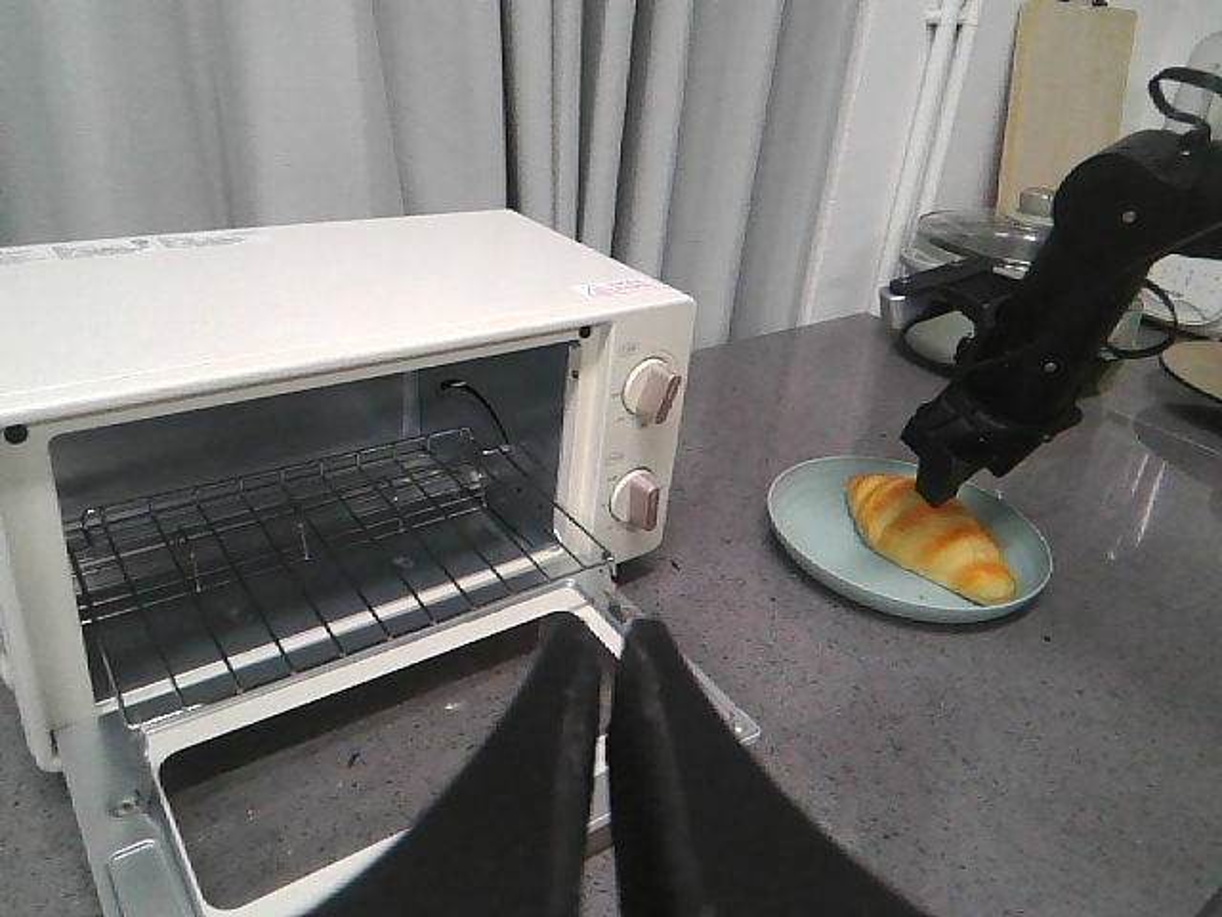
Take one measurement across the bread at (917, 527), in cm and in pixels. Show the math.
Physical size ~ 12.7 cm
Edges: (849, 494), (1010, 572)
Apparent size = sqrt((1010 - 849)**2 + (572 - 494)**2) = 179 px
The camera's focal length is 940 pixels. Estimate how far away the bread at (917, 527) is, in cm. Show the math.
Depth = focal length * physical size / apparent size = 940 * 12.7 / 179 = 66.7 cm
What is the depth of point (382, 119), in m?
0.695
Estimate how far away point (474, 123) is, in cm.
76.2
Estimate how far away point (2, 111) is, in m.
0.579
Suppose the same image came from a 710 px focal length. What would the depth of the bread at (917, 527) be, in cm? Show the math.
Depth = focal length * physical size / apparent size = 710 * 12.7 / 179 = 50.4 cm
